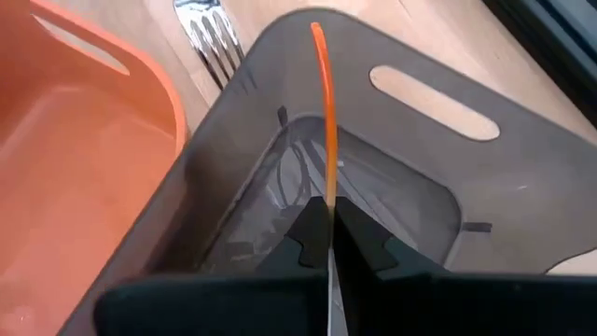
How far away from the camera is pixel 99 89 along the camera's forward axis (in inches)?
7.29

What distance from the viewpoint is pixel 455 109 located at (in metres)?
0.190

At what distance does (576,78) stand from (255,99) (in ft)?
0.667

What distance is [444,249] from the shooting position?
166 mm

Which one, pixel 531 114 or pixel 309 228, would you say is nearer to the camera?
pixel 309 228

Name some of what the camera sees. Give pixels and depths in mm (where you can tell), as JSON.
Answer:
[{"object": "orange tray", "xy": [84, 177], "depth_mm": 176}, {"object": "orange-handled utensil", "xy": [330, 113]}, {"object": "grey tray", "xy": [420, 177], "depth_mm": 173}, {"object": "orange handle", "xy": [328, 190]}]

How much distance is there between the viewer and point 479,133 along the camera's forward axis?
188mm

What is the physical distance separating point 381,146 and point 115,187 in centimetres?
15.6

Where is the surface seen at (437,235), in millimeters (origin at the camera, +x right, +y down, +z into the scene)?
(78, 37, 168)

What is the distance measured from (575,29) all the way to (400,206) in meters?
0.156

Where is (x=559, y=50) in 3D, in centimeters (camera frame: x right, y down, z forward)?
(16.5, -7.4, 18.8)

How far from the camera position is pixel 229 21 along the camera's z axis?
20.1 cm

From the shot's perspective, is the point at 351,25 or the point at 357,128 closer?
the point at 351,25

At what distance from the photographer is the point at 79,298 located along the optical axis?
0.163m

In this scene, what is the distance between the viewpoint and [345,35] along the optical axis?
0.376ft

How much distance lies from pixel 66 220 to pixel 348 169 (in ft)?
0.537

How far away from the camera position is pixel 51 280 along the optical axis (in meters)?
0.164

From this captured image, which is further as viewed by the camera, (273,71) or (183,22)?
(183,22)
